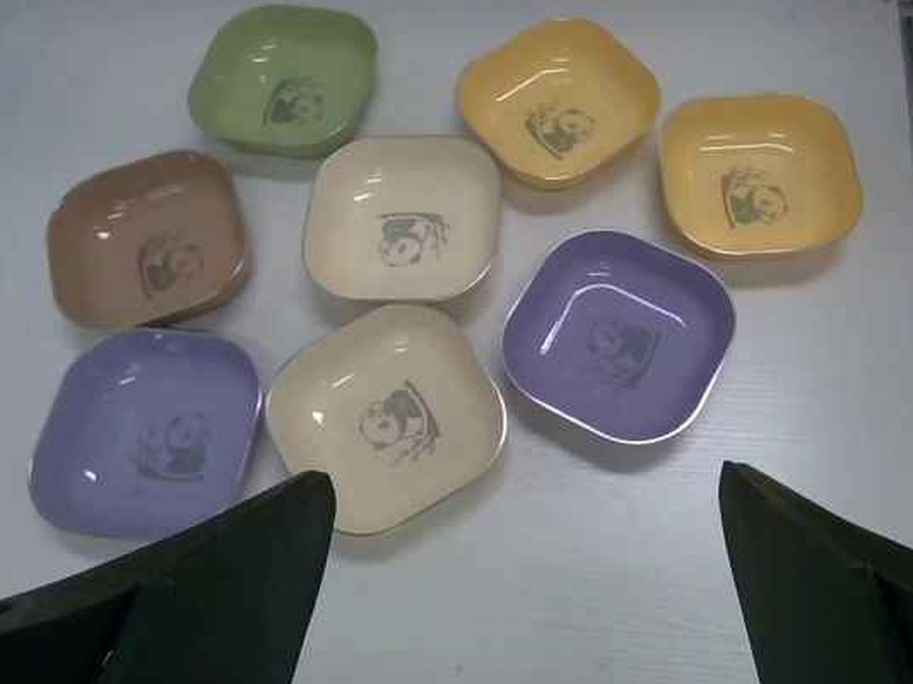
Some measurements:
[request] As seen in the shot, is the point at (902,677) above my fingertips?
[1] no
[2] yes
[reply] [1]
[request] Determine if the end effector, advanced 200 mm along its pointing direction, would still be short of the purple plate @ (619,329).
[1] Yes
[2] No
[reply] [1]
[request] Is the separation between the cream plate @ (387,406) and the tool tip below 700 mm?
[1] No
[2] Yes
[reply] [2]
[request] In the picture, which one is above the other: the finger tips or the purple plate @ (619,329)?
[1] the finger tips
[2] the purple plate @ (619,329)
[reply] [2]
